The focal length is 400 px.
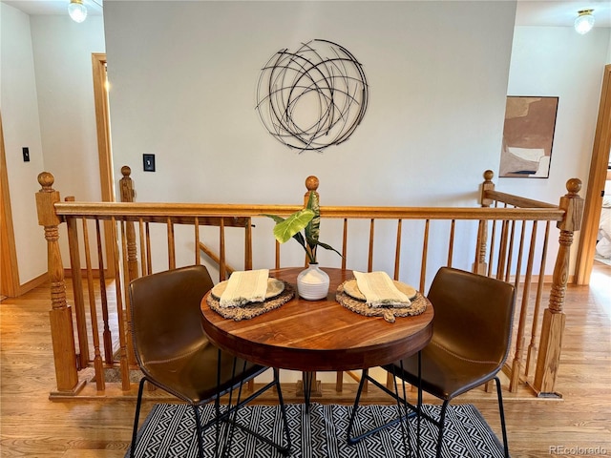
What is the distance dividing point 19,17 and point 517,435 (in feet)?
16.4

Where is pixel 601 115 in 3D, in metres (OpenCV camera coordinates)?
(2.97, -1.13, 4.03)

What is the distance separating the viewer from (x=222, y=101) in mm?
2977

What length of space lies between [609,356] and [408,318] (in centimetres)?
237

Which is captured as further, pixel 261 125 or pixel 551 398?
pixel 261 125

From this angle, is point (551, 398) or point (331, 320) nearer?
point (331, 320)

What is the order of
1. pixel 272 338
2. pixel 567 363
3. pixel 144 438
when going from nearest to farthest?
1. pixel 272 338
2. pixel 144 438
3. pixel 567 363

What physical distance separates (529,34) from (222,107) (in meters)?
3.15

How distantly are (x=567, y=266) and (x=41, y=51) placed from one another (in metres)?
4.71

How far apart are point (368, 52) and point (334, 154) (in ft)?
2.53

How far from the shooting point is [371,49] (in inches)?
115

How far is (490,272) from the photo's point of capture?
2.68m

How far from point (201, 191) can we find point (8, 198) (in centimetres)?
193

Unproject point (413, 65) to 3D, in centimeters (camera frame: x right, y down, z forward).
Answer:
(80, -120, 296)

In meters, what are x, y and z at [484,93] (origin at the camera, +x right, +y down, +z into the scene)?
(1.34, -1.01, 3.01)

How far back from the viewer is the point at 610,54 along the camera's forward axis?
3.95 m

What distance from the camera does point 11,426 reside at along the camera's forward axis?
197 cm

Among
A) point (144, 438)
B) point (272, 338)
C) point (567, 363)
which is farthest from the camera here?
point (567, 363)

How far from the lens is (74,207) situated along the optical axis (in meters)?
1.90

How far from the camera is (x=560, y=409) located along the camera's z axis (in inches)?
84.2

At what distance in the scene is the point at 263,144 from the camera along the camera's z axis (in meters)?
3.04

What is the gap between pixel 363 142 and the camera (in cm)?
305

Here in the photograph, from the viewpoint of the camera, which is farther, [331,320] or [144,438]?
[144,438]
